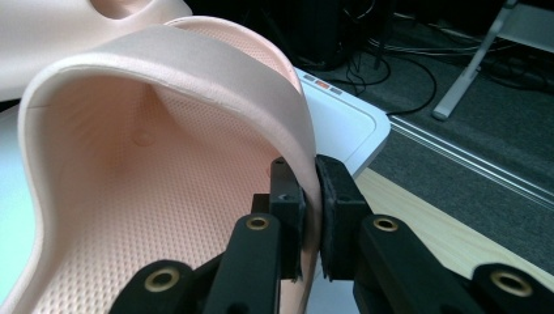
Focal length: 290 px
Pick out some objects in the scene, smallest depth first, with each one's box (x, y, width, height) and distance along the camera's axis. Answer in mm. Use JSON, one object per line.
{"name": "grey metal stand", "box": [432, 0, 85, 120], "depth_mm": 1349}
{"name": "black cable", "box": [480, 58, 69, 35], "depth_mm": 1522}

